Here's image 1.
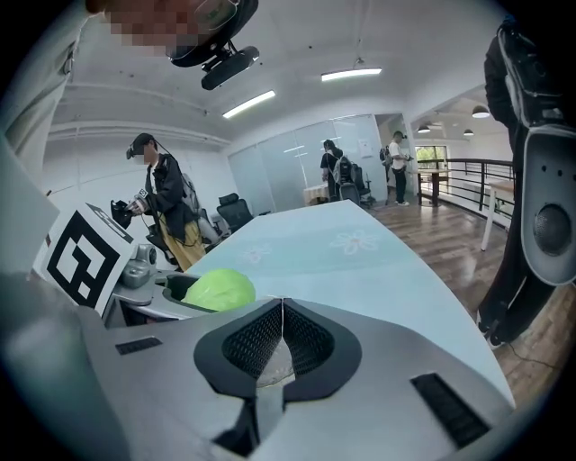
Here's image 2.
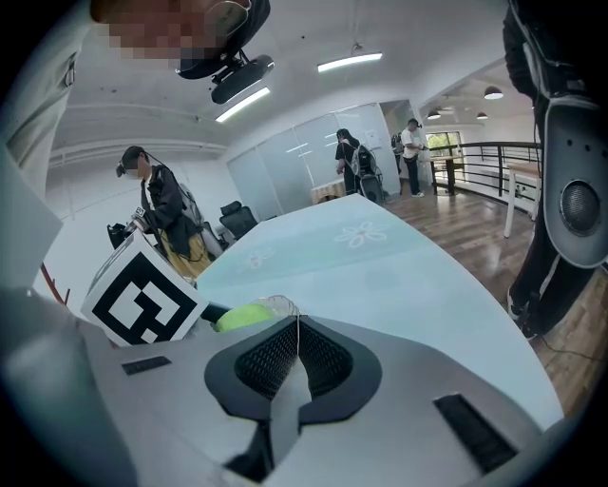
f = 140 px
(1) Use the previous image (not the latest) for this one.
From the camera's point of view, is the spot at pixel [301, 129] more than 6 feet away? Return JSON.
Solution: {"answer": true}
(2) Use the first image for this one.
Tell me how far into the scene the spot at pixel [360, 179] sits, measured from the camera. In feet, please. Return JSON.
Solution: {"answer_ft": 9.0}
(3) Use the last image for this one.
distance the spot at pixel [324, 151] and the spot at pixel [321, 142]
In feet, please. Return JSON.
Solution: {"answer_ft": 0.7}
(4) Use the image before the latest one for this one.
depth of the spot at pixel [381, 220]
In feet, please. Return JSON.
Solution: {"answer_ft": 7.1}
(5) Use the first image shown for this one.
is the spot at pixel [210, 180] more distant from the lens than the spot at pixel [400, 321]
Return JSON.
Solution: {"answer": true}
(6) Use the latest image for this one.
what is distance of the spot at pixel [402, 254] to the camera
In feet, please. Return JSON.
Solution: {"answer_ft": 0.8}
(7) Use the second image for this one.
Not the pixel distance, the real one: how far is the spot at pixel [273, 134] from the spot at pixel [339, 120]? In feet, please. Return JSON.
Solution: {"answer_ft": 5.2}
